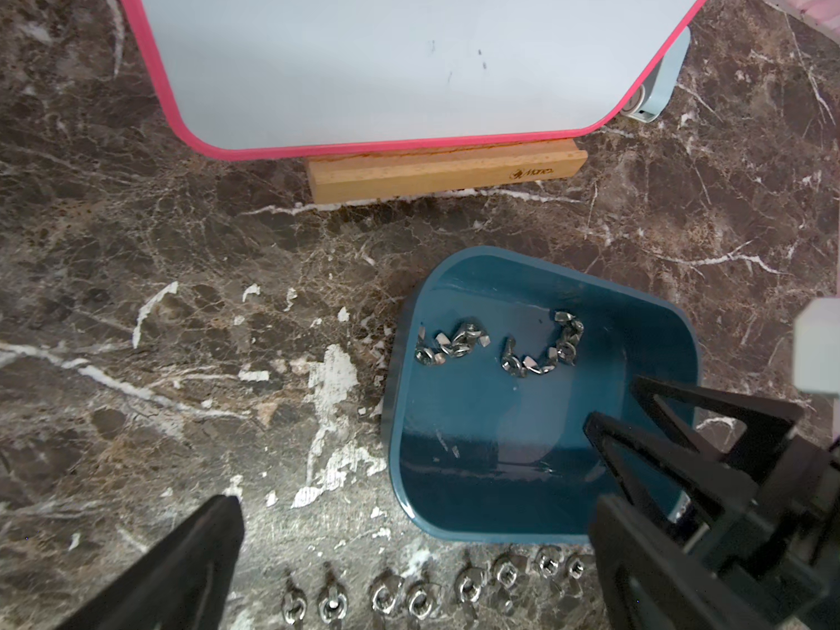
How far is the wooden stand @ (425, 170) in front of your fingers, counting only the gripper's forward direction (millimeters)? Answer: 168 millimeters.
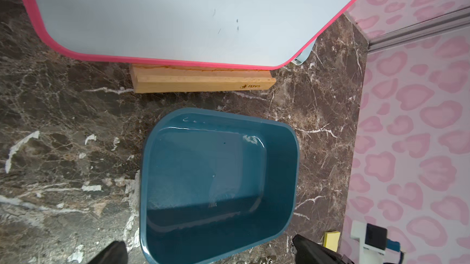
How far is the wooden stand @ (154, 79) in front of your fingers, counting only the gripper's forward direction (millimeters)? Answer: 117 millimeters.
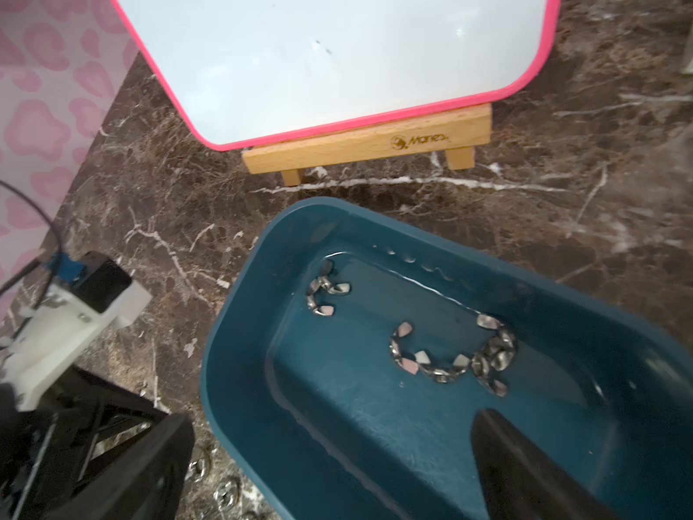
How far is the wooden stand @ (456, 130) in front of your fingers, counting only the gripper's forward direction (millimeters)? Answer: 139 millimeters.
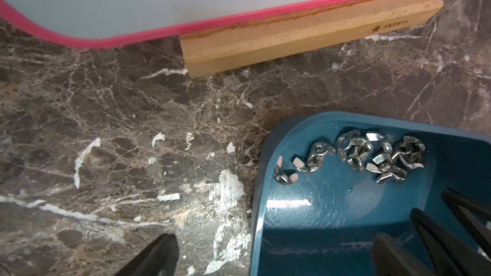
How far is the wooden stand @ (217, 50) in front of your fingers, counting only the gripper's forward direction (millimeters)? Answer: 64 millimeters.
